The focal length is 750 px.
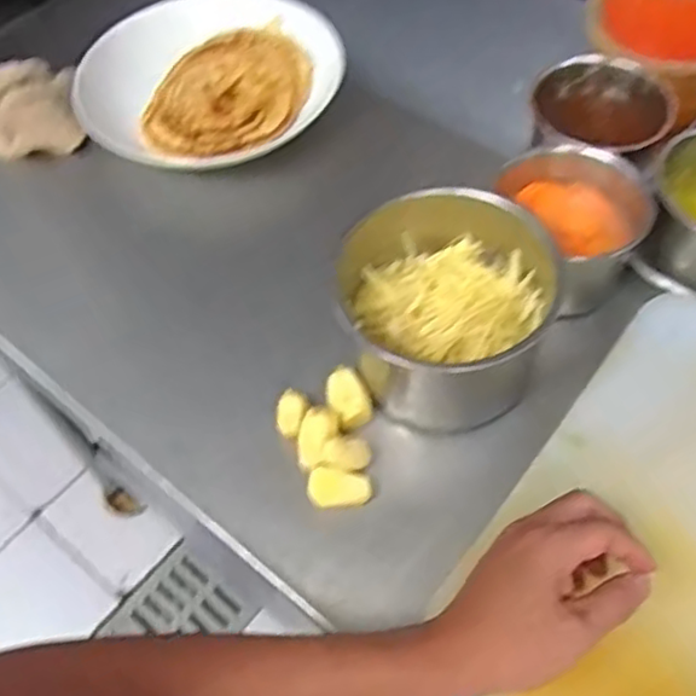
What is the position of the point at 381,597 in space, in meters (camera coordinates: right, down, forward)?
(0.023, 0.169, 0.519)

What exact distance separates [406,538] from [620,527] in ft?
0.511

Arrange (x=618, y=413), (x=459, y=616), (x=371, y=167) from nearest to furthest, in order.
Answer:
(x=459, y=616)
(x=618, y=413)
(x=371, y=167)

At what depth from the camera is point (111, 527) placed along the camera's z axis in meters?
1.450

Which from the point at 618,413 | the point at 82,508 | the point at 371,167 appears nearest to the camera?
the point at 618,413

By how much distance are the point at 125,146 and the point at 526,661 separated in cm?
55.7

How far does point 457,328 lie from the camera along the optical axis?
0.526 m

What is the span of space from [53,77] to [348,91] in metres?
0.288

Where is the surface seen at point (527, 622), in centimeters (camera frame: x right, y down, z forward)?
(9.4, 14.3, 39.5)

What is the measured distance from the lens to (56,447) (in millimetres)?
1501

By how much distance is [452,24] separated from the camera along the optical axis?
2.541 ft

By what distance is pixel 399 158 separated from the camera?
2.581 feet

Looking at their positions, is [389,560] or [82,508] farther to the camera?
[82,508]

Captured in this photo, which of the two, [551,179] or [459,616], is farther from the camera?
[551,179]

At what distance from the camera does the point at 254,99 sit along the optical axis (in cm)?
72.4

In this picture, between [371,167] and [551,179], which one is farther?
[371,167]

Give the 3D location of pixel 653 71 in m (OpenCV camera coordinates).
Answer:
(0.261, -0.236, 0.626)

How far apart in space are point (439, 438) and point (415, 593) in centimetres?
11.0

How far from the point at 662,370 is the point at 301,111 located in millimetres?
405

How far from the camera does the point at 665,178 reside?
2.004 ft

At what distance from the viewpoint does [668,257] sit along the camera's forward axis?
1.970 feet

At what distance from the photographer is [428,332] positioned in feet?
1.738

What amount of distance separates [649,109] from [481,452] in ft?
1.134
